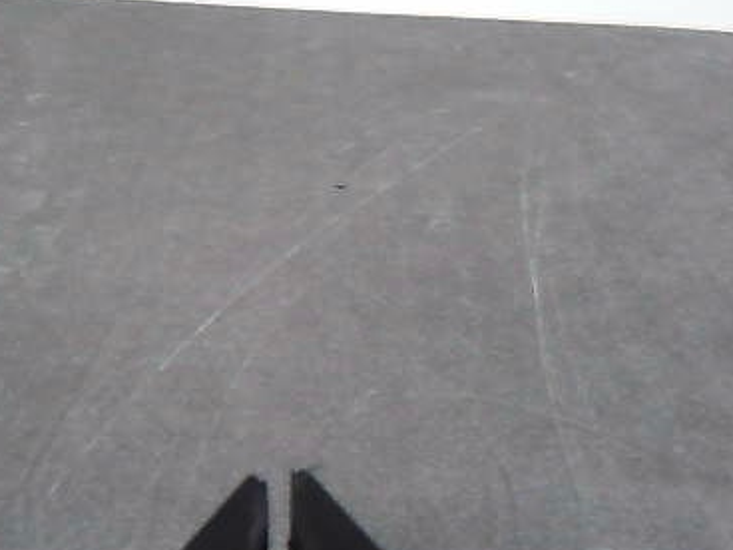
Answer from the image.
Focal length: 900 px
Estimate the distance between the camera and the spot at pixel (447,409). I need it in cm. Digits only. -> 32.2
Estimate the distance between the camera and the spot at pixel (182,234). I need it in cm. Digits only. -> 39.9
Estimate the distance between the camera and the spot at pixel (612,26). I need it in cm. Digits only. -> 74.0
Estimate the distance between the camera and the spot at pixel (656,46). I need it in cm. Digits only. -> 71.2
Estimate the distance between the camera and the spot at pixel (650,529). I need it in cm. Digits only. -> 28.8
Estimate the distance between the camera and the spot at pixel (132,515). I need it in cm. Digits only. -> 26.2
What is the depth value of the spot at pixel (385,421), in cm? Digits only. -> 31.2
